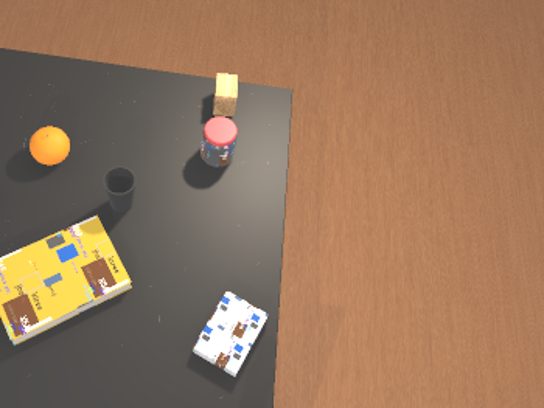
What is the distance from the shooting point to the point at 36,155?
1345 mm

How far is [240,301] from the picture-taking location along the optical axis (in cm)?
129.5

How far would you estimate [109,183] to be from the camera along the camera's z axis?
1.326 meters

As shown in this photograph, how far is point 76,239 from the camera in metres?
1.295

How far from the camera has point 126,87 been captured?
1.518m

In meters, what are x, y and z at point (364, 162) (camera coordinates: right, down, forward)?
(0.354, -0.162, 2.481)

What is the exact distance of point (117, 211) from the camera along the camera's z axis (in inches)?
53.83

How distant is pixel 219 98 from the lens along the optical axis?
146.0 centimetres

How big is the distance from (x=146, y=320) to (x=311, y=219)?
3.735 feet

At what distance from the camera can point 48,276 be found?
1253 mm

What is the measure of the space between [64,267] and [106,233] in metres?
0.106

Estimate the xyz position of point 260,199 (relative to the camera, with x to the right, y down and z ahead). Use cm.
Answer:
(-2.6, -1.1, 143.6)

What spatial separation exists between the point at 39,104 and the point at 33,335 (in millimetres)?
538

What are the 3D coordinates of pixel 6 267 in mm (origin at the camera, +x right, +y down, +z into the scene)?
(-513, 123, 1248)

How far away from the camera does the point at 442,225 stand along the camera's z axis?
94.65 inches
